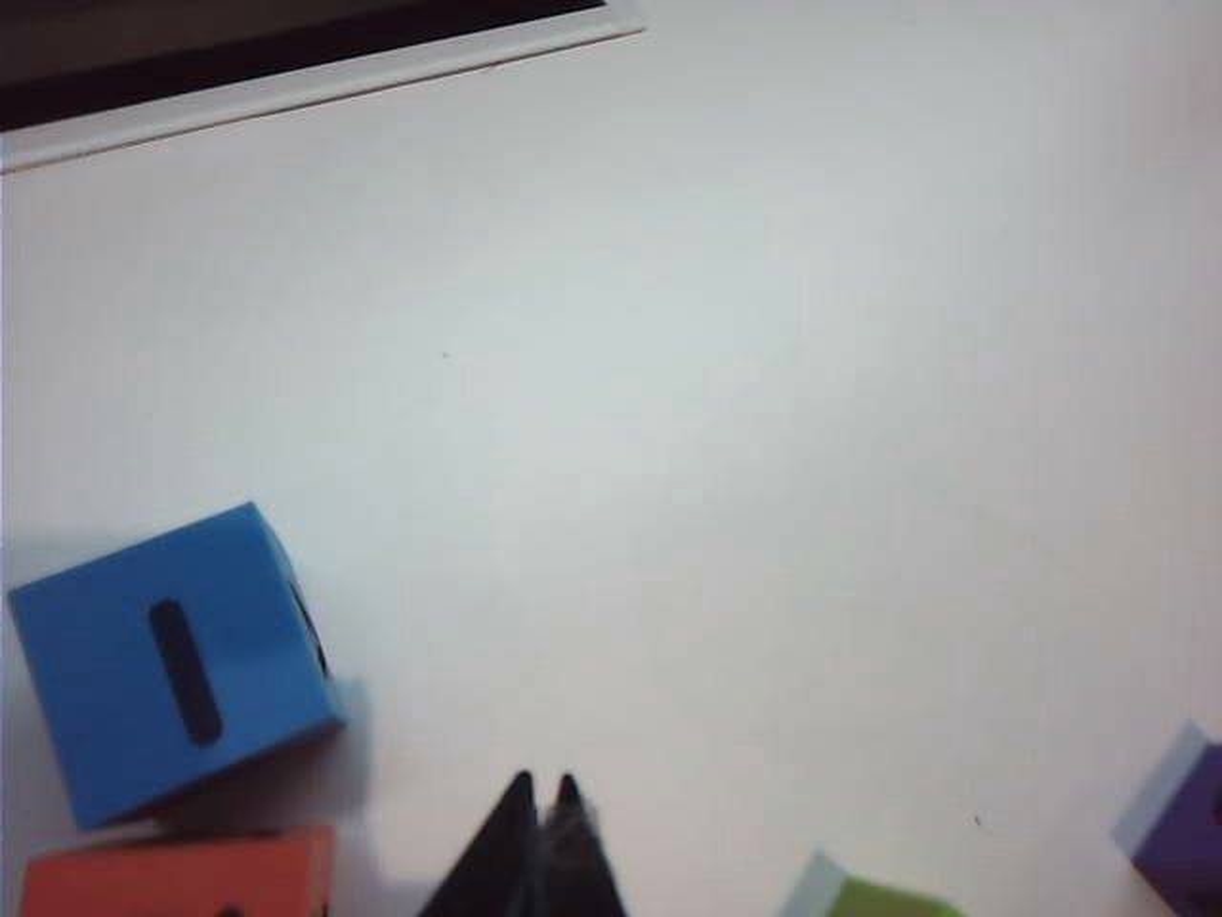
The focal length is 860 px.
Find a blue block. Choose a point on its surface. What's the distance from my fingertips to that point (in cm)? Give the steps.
Where the fingertips would meet: pixel (542, 808), depth: about 9.5 cm
Blue block: pixel (174, 660), depth: about 18.1 cm
Ahead = object depth - fingertip depth = 18.1 - 9.5 = 8.6 cm
Right of the fingertips: about -8.4 cm
Down from the fingertips: about 0.3 cm
Total distance = sqrt(ahead^2 + right^2 + down^2) = sqrt(8.6^2 + (-8.4)^2 + 0.3^2) = 12.0 cm
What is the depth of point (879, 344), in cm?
30.7
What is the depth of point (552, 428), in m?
0.27
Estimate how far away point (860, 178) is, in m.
0.33
